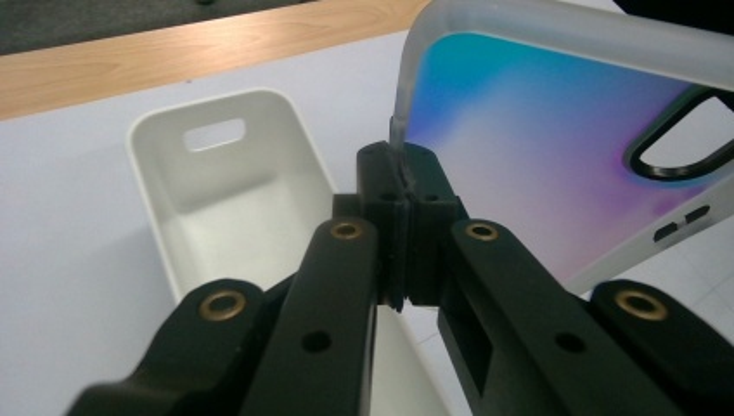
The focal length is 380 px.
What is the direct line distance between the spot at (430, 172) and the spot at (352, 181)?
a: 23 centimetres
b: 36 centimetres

a

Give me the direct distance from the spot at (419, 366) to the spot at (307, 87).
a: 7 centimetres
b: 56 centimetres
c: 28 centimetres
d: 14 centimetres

c

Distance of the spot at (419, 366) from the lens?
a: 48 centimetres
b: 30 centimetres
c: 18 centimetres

c

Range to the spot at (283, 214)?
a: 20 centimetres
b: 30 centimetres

b

